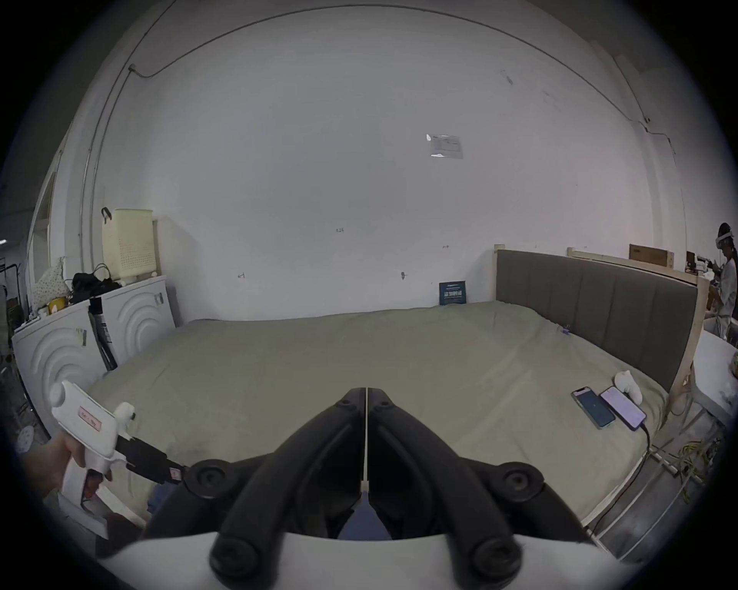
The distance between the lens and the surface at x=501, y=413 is 38.2 centimeters.
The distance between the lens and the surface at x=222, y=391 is 50.0 centimeters.
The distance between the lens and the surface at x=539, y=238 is 121.4 centimeters.
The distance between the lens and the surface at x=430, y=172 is 111.3 centimeters.
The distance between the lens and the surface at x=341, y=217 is 115.1 centimeters.
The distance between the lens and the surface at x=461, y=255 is 122.5 centimeters.
